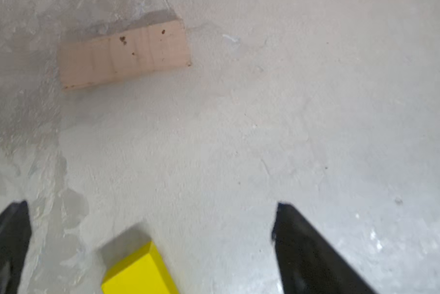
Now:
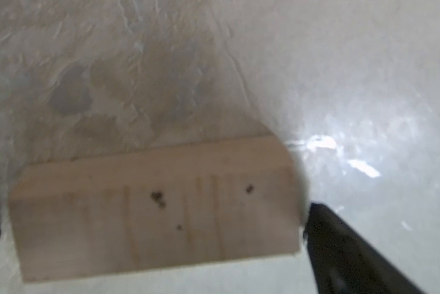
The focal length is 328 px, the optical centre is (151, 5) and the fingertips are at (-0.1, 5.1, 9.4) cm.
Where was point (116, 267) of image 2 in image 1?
[105, 77]
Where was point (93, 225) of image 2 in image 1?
[94, 56]
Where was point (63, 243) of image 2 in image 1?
[81, 66]
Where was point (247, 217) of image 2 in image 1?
[163, 46]
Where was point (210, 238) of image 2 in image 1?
[147, 58]
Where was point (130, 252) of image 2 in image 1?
[111, 68]
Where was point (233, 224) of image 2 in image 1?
[157, 50]
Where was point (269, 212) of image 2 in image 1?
[174, 43]
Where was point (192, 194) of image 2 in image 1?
[138, 36]
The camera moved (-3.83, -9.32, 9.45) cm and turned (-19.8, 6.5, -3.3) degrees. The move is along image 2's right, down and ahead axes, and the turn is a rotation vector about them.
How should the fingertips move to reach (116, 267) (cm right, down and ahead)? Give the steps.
Match in image 1: (105, 77)
Lens distortion: small
With the camera's turn undone = (105, 77) rotated by (19.8, -6.5, 3.3) degrees = (66, -41)
Shift in y = -41 - 267 = -308 px
Pixels from centre = -41 - 5 = -46 px
Depth = (focal length * move down - pixels from centre * move ahead) / shift = (328 * (-9.32) - (-46) * 9.45) / (-308) = (-3056.96 - (-434.7)) / (-308) = -2622.26 / (-308) = 8.5 cm
Right of the camera ≈ -0.9 cm
Down from the camera ≈ 6.4 cm
From the fingertips = (right, down, depth) - fingertips = (-0.9, 6.4, 8.5) - (-0.1, 5.1, 9.4) = (-0.8, 1.3, -0.9) cm
Between the fingers? yes
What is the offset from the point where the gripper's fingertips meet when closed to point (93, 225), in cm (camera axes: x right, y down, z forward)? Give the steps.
Match in image 1: (94, 56)
Lens distortion: small
With the camera's turn undone = (94, 56) rotated by (19.8, -6.5, 3.3) degrees = (54, -63)
Shift in y = -63 - 225 = -288 px
Pixels from centre = -63 - 5 = -68 px
Depth = (focal length * move down - pixels from centre * move ahead) / shift = (328 * (-9.32) - (-68) * 9.45) / (-288) = (-3056.96 - (-642.6)) / (-288) = -2414.36 / (-288) = 8.4 cm
Right of the camera ≈ -1.5 cm
Down from the camera ≈ 5.3 cm
From the fingertips = (right, down, depth) - fingertips = (-1.5, 5.3, 8.4) - (-0.1, 5.1, 9.4) = (-1.4, 0.2, -1.0) cm
Between the fingers? yes
